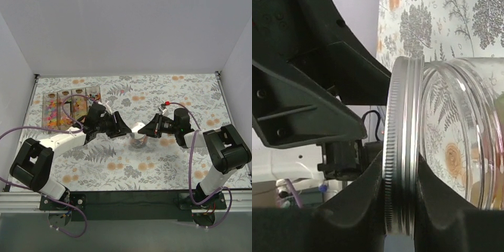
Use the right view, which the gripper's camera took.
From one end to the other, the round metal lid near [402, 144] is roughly 7 centimeters.
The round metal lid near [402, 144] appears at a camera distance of 10 centimeters.
